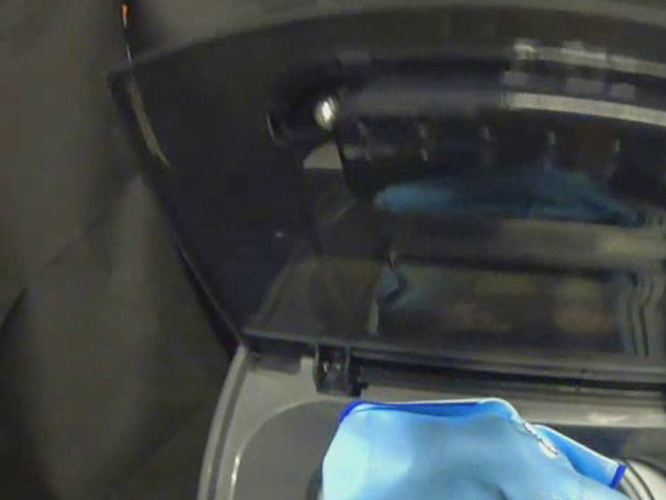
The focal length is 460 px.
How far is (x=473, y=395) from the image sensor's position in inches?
9.61

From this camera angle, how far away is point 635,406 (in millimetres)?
205

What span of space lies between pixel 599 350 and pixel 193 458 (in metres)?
0.67

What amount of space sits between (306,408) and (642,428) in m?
0.20

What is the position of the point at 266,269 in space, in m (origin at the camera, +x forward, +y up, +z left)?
(0.246, -0.010, 0.036)

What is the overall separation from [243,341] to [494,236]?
0.19m

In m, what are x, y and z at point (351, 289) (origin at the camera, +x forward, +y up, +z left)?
(0.234, -0.022, -0.009)

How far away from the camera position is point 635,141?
0.13 meters

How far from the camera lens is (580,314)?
19.3cm

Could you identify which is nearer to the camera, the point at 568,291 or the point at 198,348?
the point at 568,291

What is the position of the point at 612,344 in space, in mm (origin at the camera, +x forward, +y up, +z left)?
(196, -54, -137)

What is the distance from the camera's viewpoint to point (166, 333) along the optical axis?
644 mm

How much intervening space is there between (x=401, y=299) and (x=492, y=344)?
5.6 cm

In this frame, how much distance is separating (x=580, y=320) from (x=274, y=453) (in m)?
0.21

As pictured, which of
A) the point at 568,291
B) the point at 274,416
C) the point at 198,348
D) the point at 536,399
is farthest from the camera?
the point at 198,348

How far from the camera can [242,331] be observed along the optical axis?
0.29 m

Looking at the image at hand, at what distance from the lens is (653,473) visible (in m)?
0.22

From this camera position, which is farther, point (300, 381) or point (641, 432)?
point (300, 381)

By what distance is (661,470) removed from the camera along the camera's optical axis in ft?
0.71

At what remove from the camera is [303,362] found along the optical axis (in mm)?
286

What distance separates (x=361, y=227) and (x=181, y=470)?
0.64 metres

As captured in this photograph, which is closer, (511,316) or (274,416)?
(511,316)

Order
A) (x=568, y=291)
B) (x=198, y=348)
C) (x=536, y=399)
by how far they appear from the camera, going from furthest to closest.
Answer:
(x=198, y=348)
(x=536, y=399)
(x=568, y=291)
